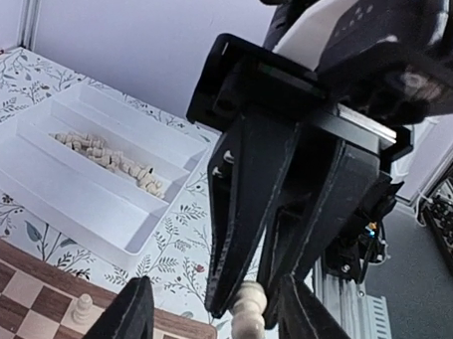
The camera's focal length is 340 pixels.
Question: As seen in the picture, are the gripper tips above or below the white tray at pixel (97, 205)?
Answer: Below.

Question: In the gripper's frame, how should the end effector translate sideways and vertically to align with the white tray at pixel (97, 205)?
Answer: 152 mm to the left / 186 mm down.

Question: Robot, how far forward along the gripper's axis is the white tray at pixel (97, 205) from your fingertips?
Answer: Approx. 259 mm.

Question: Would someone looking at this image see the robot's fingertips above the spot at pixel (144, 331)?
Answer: Yes.

